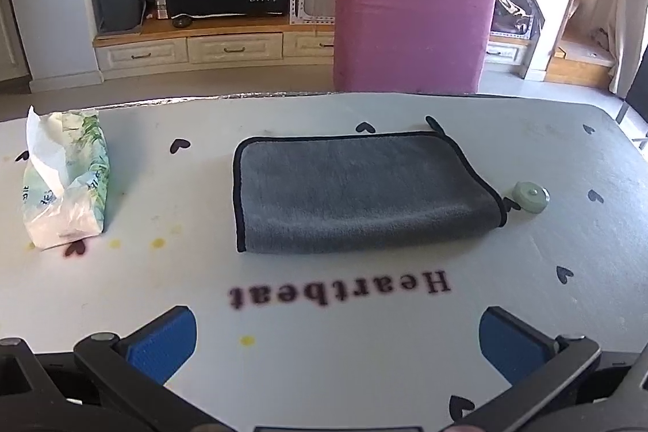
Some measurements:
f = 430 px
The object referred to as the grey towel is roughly 295 millimeters long.
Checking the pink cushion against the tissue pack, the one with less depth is the tissue pack.
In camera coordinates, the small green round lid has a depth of 507 millimeters.
